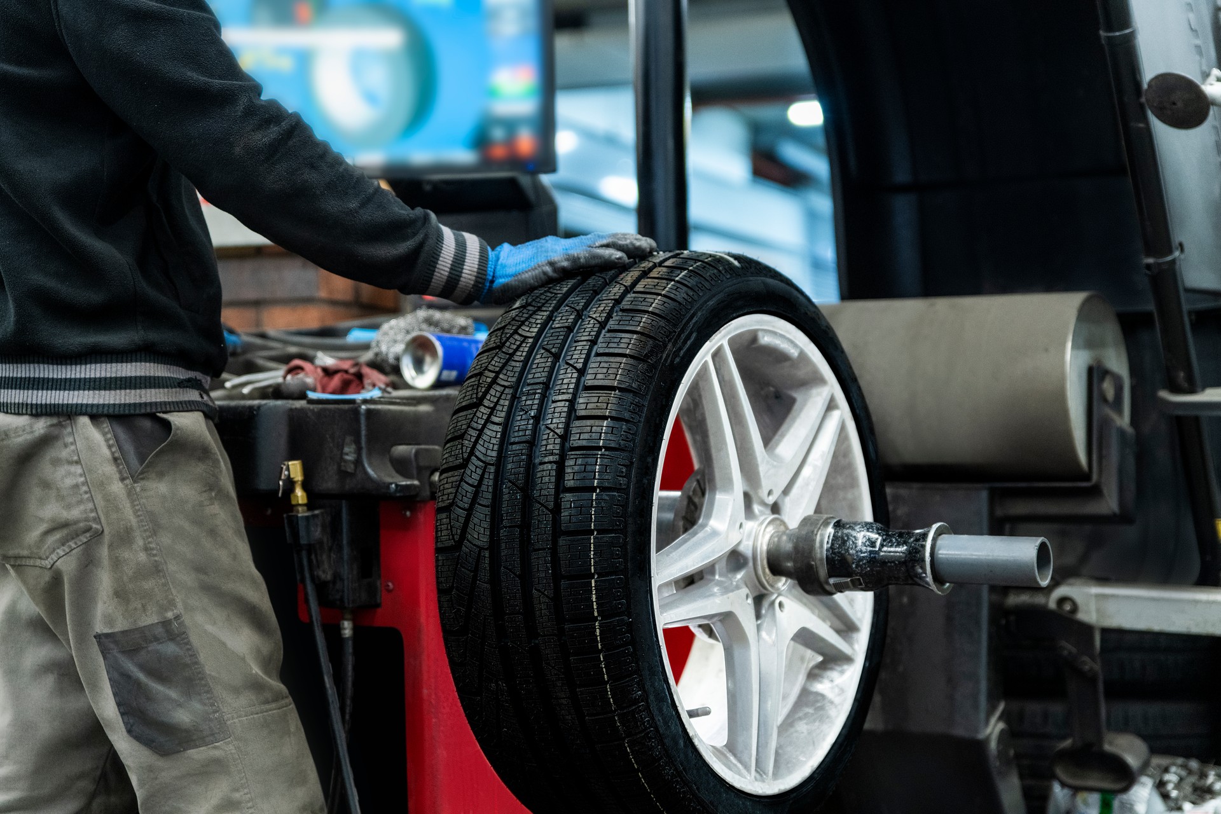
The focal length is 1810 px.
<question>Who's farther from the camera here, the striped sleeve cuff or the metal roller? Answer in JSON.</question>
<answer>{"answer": "metal roller"}</answer>
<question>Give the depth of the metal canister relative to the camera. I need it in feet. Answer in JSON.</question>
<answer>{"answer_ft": 7.1}</answer>
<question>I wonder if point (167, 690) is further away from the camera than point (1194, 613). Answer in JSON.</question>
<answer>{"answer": false}</answer>
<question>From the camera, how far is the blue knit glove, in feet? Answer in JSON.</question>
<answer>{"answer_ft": 6.3}</answer>
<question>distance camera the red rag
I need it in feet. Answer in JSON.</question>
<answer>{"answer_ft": 7.2}</answer>
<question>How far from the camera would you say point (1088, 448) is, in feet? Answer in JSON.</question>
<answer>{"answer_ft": 7.3}</answer>
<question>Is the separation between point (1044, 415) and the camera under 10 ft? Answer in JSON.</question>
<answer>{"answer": true}</answer>
